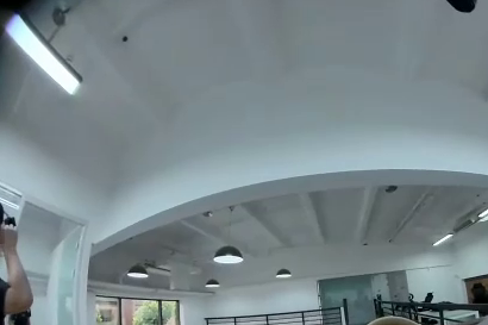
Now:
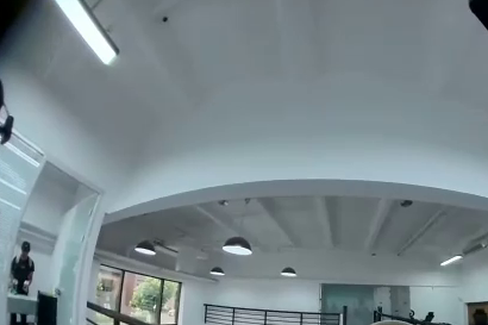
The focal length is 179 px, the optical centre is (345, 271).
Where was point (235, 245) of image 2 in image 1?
[225, 255]
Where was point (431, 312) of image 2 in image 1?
[430, 293]
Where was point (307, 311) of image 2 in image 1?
[308, 309]
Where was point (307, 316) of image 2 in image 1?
[308, 314]
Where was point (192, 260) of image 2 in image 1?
[186, 276]
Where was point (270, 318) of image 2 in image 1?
[272, 322]
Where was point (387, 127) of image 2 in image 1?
[360, 115]
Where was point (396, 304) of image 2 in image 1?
[395, 289]
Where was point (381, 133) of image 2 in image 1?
[355, 122]
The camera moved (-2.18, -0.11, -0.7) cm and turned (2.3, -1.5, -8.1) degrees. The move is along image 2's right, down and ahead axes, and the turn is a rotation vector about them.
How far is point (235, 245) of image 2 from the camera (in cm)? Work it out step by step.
In image 1: (225, 255)
Lens distortion: too large to triangulate
Depth ~ 279.8 cm
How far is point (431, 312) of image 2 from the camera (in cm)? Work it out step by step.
In image 1: (430, 293)
Lens distortion: too large to triangulate
Depth ~ 641.4 cm
